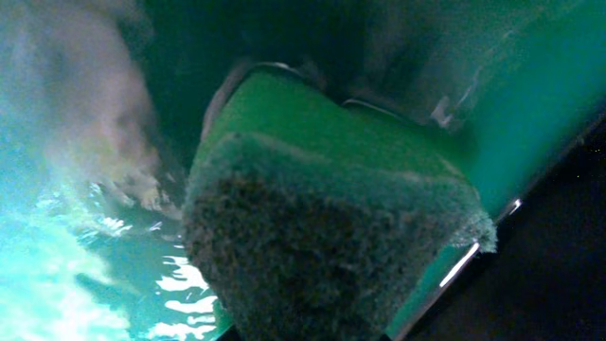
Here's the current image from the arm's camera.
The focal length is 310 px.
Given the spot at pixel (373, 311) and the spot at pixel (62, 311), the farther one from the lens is the spot at pixel (62, 311).
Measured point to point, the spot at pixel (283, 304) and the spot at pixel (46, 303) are 9 centimeters apart.
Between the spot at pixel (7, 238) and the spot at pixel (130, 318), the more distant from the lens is the spot at pixel (130, 318).
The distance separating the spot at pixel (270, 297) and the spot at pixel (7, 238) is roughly 7 centimeters.
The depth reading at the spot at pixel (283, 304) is 6 centimeters.
